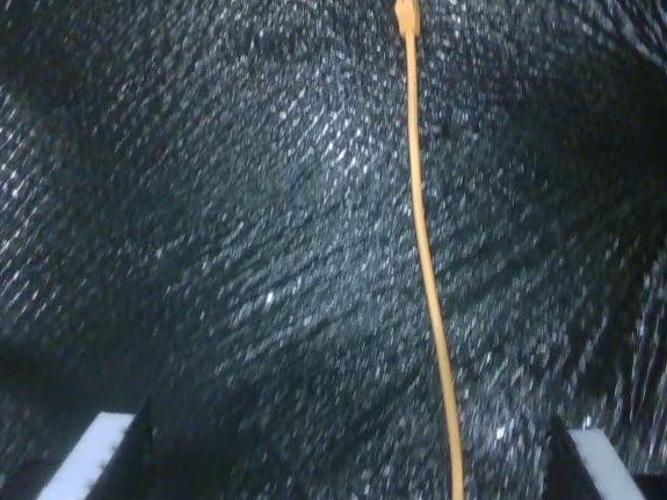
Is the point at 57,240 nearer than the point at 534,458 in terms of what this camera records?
No

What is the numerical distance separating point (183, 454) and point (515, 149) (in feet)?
0.880

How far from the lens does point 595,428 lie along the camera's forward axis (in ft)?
1.308

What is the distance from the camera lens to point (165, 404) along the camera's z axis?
0.415 metres

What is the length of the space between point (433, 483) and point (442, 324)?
0.090 meters

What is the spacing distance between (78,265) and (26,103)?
0.369 feet

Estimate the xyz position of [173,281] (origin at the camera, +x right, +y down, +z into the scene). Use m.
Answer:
(-0.096, 0.019, 0.429)

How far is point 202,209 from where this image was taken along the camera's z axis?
1.433ft

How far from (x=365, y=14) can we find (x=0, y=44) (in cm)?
23.7

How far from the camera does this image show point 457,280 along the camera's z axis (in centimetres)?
41.9

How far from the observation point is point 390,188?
0.434m

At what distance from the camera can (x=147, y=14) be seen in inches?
18.27

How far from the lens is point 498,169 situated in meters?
0.432

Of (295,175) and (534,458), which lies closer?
(534,458)

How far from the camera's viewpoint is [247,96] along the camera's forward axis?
45.0 centimetres

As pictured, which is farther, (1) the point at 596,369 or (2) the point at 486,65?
(2) the point at 486,65

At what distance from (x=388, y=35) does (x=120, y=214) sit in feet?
0.665

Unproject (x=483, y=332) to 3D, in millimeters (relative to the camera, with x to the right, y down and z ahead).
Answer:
(88, 48, 413)

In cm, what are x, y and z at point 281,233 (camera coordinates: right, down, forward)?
(-3.2, -1.0, 43.2)

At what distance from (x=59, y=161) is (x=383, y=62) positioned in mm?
212

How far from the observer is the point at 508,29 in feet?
1.482
